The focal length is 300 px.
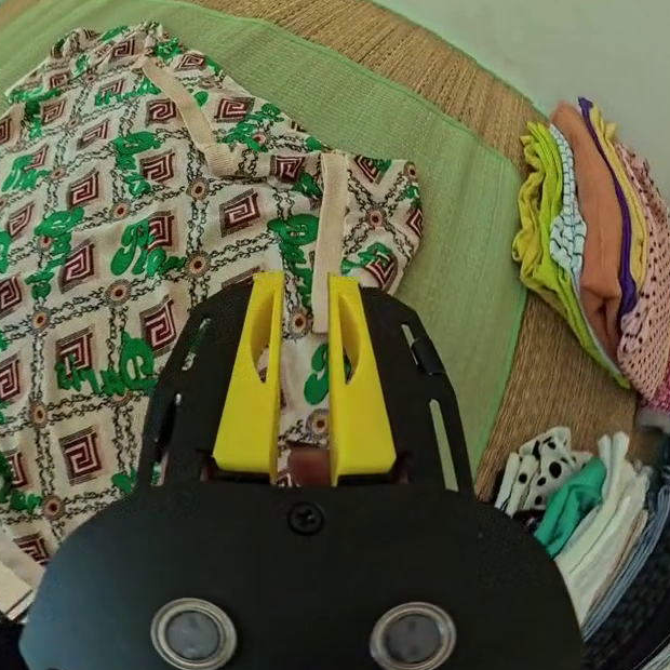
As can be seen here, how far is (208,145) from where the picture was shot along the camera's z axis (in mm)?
224

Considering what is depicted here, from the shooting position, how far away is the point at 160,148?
0.219 meters

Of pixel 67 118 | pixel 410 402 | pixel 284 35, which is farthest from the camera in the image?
pixel 284 35

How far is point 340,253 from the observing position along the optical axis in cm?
25.1

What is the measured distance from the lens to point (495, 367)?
286 mm

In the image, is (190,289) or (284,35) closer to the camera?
(190,289)

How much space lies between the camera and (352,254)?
0.252 metres

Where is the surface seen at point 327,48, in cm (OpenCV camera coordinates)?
(0.0, -37.7, 28.6)

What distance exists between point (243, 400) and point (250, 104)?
31.0 centimetres

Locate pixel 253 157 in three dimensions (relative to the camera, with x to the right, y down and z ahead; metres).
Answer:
(-0.069, -0.152, 0.225)

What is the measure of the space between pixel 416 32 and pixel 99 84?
1.628 feet

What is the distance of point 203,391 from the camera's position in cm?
7.3

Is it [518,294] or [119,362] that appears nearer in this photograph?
[119,362]

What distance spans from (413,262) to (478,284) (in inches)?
3.07

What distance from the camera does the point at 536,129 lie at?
1.110 feet

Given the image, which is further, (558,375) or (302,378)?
(558,375)

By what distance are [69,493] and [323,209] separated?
324 millimetres

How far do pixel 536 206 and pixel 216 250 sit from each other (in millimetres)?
380

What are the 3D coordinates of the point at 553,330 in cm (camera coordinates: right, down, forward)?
(27.0, 0.3, 32.3)

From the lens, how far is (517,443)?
28.8 centimetres

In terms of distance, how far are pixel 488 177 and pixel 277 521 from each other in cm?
40.5

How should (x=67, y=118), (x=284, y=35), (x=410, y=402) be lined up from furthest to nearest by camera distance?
(x=284, y=35), (x=67, y=118), (x=410, y=402)

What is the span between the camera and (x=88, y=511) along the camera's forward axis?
168 millimetres
